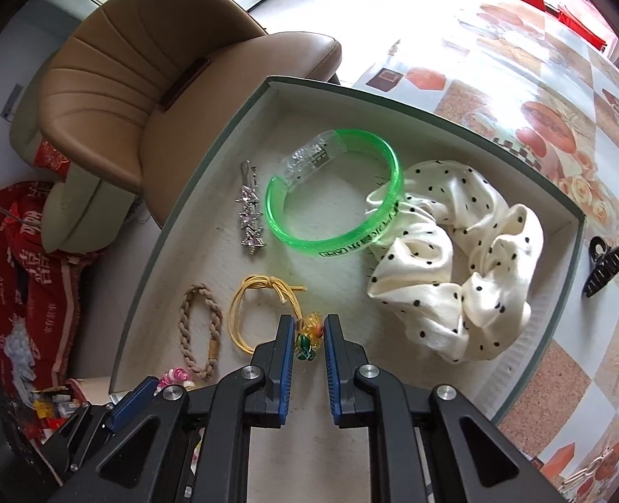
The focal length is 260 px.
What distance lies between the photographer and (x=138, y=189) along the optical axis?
0.44 meters

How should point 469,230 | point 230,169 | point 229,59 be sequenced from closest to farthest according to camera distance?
point 469,230 → point 230,169 → point 229,59

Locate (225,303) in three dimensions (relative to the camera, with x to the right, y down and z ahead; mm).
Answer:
(-53, 32, 151)

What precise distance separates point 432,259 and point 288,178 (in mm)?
88

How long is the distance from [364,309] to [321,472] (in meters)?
0.11

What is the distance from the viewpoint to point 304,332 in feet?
0.39

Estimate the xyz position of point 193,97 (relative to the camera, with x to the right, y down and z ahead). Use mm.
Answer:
(-241, -327, 427)

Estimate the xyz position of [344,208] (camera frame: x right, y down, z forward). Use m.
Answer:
(0.019, -0.023, 0.136)

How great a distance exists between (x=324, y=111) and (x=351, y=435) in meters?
0.19

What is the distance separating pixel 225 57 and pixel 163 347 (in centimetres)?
58.2

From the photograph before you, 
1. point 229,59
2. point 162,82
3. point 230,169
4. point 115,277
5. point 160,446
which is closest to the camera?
point 160,446

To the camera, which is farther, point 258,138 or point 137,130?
point 137,130

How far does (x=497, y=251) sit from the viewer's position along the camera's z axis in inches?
3.21

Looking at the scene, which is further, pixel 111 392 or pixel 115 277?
pixel 115 277

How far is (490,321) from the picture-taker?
0.07m

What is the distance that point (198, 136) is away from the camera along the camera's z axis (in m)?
0.38

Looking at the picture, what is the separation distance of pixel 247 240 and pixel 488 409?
0.17m

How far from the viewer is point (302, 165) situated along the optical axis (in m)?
0.14

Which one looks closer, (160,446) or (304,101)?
(160,446)

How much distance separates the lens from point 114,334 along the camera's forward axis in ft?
3.44

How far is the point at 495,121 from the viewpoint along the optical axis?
11.9 cm

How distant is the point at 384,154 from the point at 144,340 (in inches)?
7.96

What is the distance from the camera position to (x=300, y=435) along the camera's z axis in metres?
0.12
